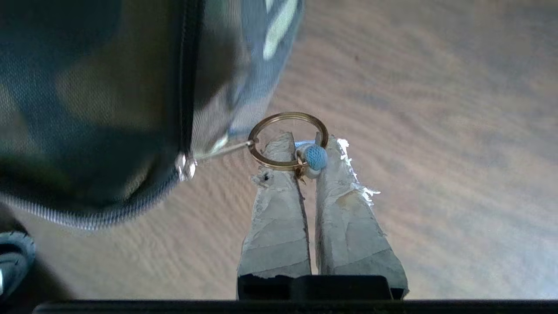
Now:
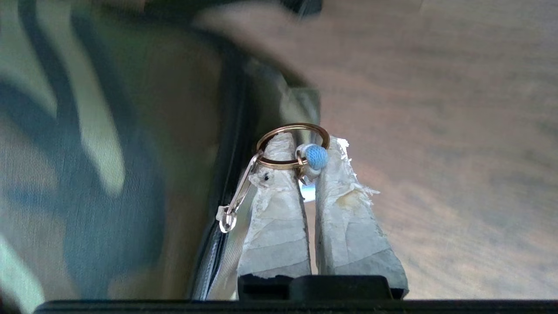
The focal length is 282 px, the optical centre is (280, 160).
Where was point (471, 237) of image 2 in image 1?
[459, 83]
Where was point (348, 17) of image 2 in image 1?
out of view
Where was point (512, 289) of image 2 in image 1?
[490, 136]
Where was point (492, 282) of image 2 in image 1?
[473, 131]
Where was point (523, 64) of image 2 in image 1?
out of view
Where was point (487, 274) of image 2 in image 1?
[469, 122]
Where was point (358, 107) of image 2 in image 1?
out of view
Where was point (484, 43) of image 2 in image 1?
out of view
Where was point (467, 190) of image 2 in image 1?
[464, 27]
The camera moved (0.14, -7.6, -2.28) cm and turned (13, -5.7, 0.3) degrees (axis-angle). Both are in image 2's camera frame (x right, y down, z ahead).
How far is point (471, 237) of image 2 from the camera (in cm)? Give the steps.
In image 1: (459, 83)
Lens distortion: small
Corrected for the turn = (459, 83) rotated by (-13, 5.7, -0.3) degrees = (493, 145)
Disparity in y = 145 - 237 = -92 px
Pixels from centre = 145 - 160 = -15 px
Depth = (focal length * move down - pixels from centre * move ahead) / disparity = (282 * (-7.6) - (-15) * (-2.28)) / (-92) = (-2143.2 - 34.2) / (-92) = -2177.4 / (-92) = 23.7 cm
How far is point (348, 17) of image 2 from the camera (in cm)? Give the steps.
In image 1: out of view, so can't triangulate
Depth ~ 23.9 cm
